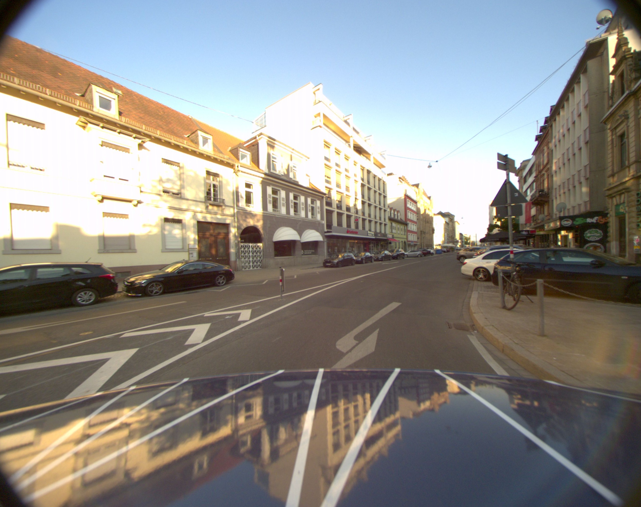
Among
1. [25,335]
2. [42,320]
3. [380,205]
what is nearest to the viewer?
[25,335]

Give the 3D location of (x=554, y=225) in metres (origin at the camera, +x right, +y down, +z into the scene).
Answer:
(19.85, -2.58, 19.18)

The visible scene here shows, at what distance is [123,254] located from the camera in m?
11.9

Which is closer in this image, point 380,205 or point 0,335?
point 0,335

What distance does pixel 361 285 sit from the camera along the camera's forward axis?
35.1ft

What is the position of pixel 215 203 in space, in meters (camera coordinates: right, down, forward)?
(-7.67, -3.79, 16.28)

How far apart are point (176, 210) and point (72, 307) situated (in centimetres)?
754

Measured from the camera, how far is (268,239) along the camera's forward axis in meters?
20.2

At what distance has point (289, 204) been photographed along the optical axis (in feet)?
74.1

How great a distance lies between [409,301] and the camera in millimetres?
7450

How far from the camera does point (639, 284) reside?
5.05 m

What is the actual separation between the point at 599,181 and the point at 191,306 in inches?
1087

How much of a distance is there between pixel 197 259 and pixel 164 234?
8.00 feet

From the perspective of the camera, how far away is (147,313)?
22.5 ft

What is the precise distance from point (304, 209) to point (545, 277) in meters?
20.5

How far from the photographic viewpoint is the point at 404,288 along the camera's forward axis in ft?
31.3

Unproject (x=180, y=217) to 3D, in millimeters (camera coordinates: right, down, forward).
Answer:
(-8934, -2407, 14263)

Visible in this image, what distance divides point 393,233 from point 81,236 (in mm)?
47453

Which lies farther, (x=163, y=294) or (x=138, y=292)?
(x=163, y=294)

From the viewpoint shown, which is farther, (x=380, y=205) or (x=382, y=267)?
(x=380, y=205)

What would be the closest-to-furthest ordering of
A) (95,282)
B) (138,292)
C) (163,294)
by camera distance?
(95,282) < (138,292) < (163,294)

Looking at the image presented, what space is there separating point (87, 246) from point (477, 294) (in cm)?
1700

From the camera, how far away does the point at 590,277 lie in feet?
18.4
